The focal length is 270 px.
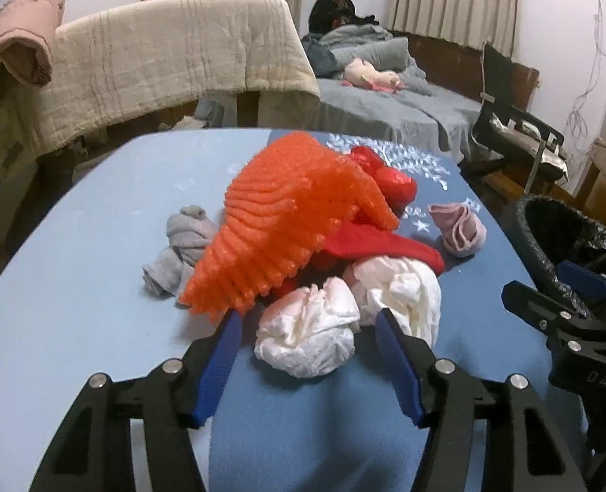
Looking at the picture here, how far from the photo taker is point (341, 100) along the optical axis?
2.988 feet

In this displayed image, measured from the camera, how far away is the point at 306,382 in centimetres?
13.3

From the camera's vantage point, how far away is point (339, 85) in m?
1.111

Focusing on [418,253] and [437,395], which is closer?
[437,395]

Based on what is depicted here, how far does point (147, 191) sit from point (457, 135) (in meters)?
1.306

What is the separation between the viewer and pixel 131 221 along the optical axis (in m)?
0.223

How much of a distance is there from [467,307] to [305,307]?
0.136 m

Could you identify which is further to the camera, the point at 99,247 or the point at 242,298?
the point at 99,247

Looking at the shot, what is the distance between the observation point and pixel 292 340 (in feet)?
0.383

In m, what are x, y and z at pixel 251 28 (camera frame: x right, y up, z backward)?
(-0.124, 0.507, -0.472)

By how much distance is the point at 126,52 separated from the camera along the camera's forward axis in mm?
349

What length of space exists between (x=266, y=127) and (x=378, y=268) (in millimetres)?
642

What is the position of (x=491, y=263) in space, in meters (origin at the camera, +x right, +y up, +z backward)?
(0.181, -0.016, -0.214)

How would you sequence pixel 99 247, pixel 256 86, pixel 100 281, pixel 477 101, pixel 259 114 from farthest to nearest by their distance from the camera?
pixel 477 101 → pixel 259 114 → pixel 256 86 → pixel 99 247 → pixel 100 281

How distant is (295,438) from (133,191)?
0.292 meters

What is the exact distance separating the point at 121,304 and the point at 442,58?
3.098 meters

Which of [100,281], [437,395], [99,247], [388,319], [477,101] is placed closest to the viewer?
[437,395]

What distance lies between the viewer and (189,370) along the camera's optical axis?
0.073 m

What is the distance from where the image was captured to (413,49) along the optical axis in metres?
2.192

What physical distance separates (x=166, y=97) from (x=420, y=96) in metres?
1.357

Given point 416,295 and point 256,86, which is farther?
point 256,86

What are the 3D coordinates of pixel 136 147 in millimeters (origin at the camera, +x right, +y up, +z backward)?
(-277, 163, -366)

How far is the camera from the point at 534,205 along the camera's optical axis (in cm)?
30.5
